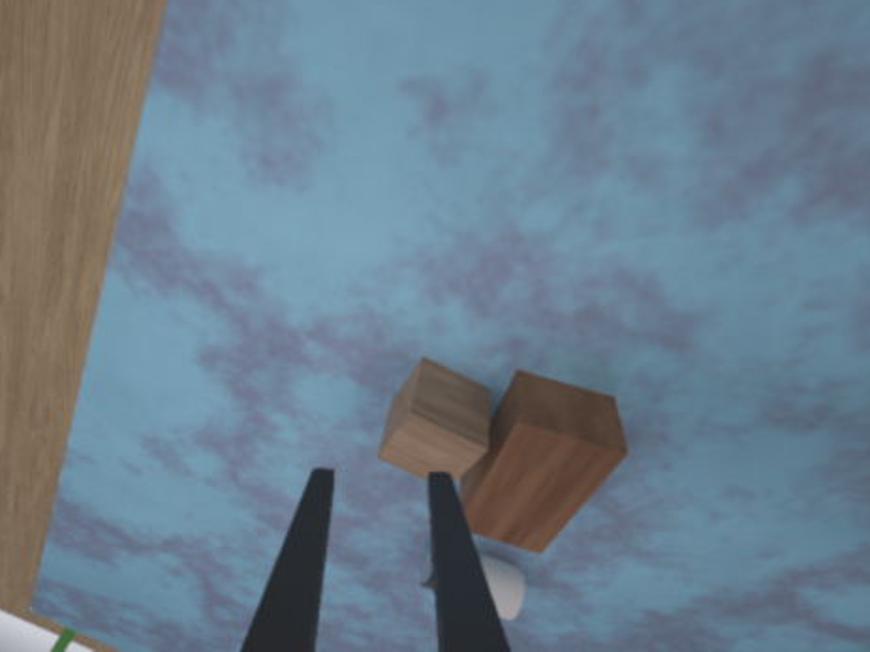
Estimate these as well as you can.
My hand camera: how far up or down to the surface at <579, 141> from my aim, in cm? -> 7 centimeters up in the tool frame.
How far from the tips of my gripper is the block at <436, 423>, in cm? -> 5 centimeters.
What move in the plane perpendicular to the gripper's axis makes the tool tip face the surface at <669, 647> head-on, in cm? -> That's 17 centimeters right and 22 centimeters down.
